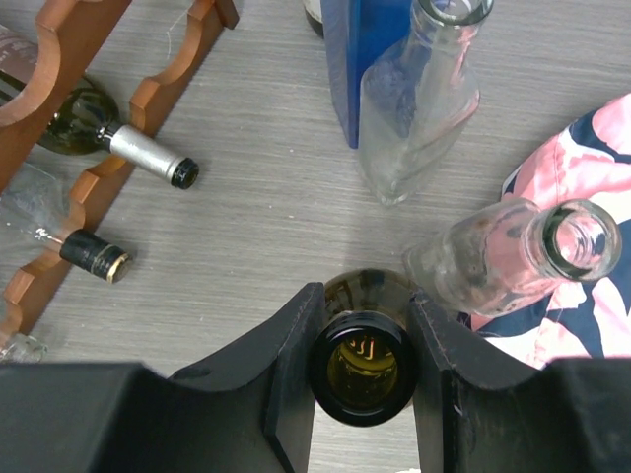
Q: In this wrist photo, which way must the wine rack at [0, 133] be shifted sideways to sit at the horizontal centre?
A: right
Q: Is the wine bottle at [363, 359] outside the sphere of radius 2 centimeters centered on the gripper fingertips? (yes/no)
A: Yes
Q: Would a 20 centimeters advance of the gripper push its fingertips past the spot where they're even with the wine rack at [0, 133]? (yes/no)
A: Yes
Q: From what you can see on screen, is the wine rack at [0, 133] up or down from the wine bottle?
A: up
